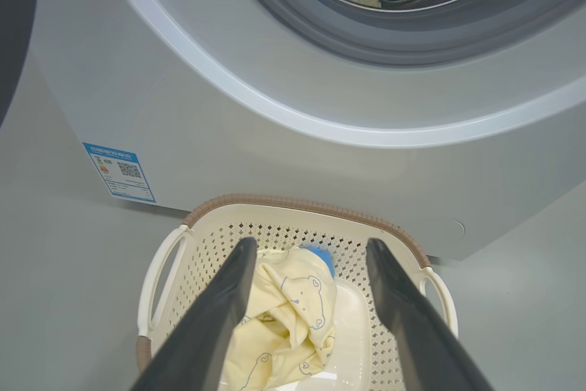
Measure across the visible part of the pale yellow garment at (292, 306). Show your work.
True span ≈ 18.1 cm
Edges: (268, 387), (310, 251)
Apparent span = sqrt((310 - 268)^2 + (387 - 251)^2) = 142 px
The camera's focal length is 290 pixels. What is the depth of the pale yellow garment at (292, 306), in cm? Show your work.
Depth = focal length * true span / apparent span = 290 * 18.1 / 142 = 37.0 cm
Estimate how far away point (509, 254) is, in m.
0.617
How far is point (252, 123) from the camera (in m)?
0.304
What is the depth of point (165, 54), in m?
0.250
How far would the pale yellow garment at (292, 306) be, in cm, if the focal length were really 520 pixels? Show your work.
Depth = focal length * true span / apparent span = 520 * 18.1 / 142 = 66.3 cm
